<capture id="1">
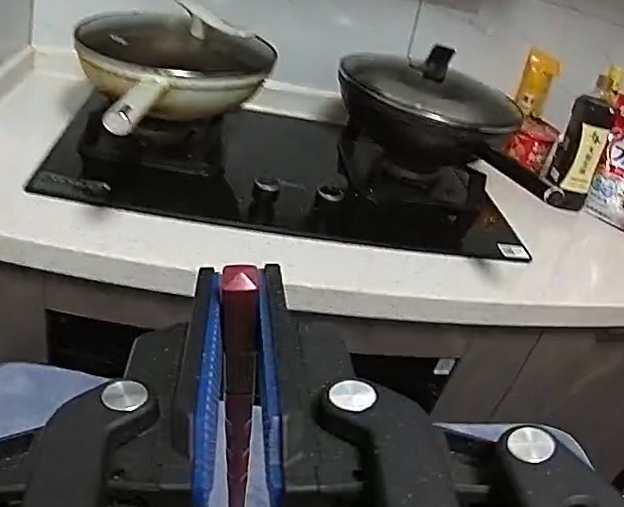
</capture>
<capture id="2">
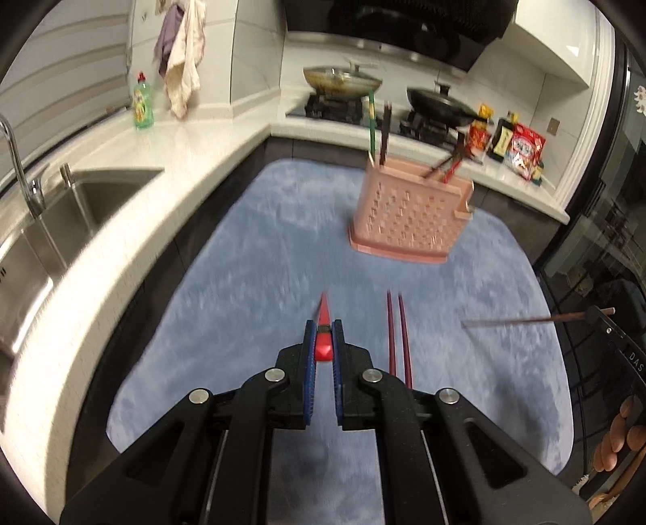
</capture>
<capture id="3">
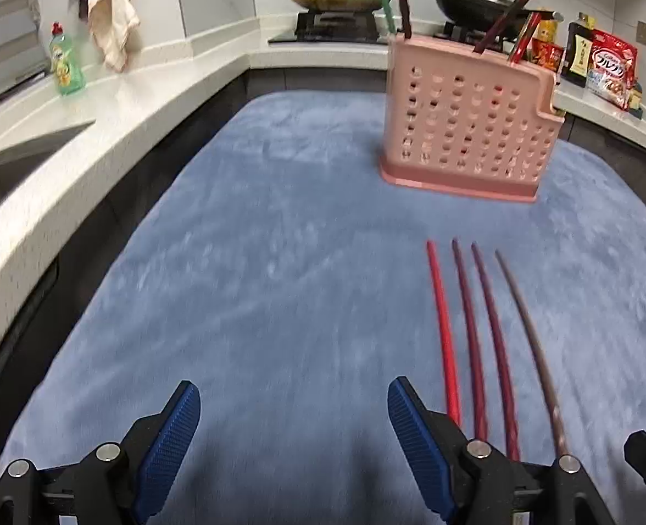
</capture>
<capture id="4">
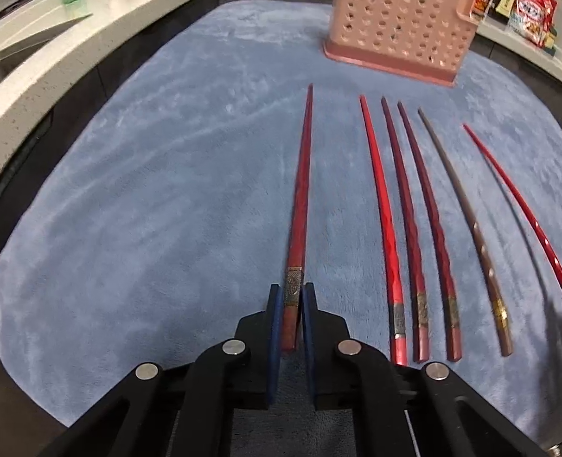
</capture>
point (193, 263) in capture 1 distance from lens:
69.2 centimetres
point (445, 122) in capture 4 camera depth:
25.0 centimetres
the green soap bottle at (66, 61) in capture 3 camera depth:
57.1 centimetres
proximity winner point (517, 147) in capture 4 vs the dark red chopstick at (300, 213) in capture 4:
the dark red chopstick at (300, 213) in capture 4
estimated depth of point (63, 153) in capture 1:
81.2 centimetres
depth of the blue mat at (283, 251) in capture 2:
37.5 centimetres
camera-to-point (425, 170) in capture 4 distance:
20.3 centimetres
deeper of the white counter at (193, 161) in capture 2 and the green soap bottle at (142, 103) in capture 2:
the green soap bottle
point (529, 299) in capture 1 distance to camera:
79.5 centimetres
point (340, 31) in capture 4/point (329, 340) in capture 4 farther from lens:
point (340, 31) in capture 4
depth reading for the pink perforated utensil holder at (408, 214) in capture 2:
34.5 centimetres
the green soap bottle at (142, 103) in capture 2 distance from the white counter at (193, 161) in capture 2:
52.7 centimetres
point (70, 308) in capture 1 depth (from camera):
71.5 centimetres
